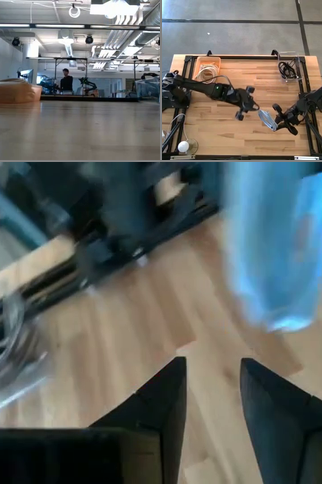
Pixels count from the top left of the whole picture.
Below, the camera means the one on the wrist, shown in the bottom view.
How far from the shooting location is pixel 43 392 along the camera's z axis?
1.549 feet

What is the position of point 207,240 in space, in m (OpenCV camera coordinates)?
(0.081, -0.141, 0.488)

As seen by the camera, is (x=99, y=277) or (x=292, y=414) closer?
(x=292, y=414)

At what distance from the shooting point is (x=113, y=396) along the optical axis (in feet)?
1.359

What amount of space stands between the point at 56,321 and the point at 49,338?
3.3 cm

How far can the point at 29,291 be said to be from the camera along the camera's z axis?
59.5 cm

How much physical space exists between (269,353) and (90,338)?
0.932 ft

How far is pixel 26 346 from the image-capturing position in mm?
474

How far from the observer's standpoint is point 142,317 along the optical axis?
464mm

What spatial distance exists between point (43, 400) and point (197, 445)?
0.259m

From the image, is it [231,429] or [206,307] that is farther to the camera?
[206,307]

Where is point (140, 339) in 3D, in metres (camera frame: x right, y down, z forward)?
(-0.029, 0.025, 0.443)

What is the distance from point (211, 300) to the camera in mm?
424

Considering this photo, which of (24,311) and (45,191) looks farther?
(24,311)

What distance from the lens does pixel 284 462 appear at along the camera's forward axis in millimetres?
69

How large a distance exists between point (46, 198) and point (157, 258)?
0.635 feet

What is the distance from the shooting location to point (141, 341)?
0.441 metres

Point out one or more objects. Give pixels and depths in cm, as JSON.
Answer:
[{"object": "pale coil", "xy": [17, 346], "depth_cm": 45.9}]
